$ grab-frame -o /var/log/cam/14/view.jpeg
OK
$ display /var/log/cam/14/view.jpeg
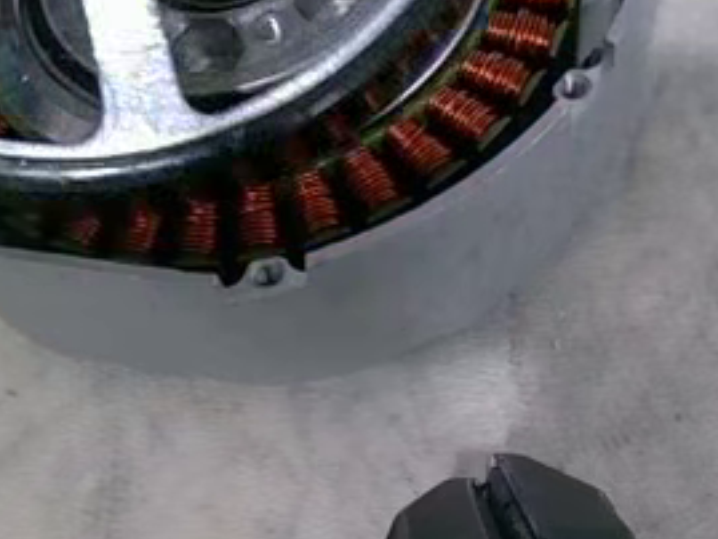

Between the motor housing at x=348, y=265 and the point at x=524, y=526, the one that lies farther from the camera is the motor housing at x=348, y=265.
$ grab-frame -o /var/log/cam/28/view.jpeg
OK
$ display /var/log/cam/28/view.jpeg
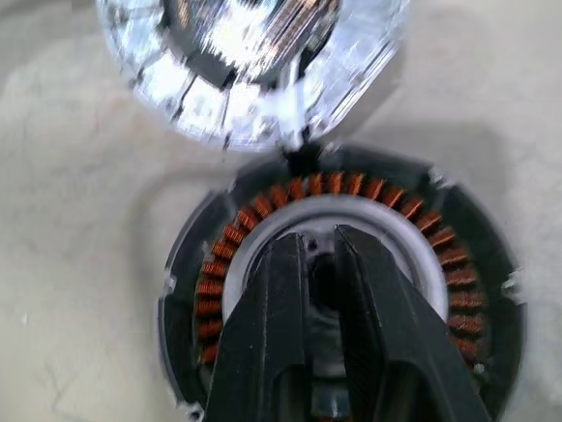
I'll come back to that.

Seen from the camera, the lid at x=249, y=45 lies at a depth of 10.1 centimeters.
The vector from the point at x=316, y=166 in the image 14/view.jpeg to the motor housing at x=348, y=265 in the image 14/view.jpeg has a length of 1.1 centimeters.
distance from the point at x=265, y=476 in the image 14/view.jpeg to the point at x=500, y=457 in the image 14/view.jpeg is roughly 4.7 centimeters
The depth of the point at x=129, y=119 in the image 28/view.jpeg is 14.9 centimeters.
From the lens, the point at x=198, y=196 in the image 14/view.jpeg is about 10.9 centimeters away.
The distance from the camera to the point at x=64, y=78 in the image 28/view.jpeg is 16.6 centimeters.
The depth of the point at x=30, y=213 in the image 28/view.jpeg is 13.8 centimeters.
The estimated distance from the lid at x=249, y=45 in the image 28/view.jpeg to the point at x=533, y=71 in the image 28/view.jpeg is 9.6 centimeters.
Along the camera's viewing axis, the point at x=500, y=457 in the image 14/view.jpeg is 8.9 centimeters out.
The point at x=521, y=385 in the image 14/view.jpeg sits 12.8 centimeters from the camera.
